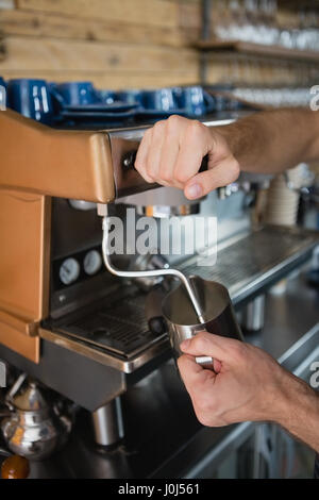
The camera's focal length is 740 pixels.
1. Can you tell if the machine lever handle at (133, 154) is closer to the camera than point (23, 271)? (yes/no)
yes
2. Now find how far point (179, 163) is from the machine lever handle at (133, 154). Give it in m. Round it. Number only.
0.08
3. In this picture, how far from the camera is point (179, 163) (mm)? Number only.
855
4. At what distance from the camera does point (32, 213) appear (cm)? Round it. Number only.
103
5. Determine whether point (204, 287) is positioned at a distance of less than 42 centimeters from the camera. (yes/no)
no
